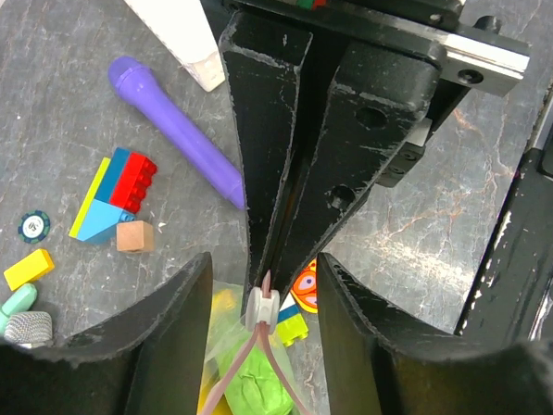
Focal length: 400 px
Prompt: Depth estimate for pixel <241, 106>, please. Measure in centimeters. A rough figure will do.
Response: 11 cm

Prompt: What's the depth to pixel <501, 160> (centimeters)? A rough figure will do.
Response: 44 cm

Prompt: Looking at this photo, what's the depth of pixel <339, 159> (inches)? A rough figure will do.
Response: 4 in

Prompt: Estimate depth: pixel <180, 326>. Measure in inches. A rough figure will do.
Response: 3 in

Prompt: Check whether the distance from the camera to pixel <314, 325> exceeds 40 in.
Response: No

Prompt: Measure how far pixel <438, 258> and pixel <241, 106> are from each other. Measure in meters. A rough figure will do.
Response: 0.37 m

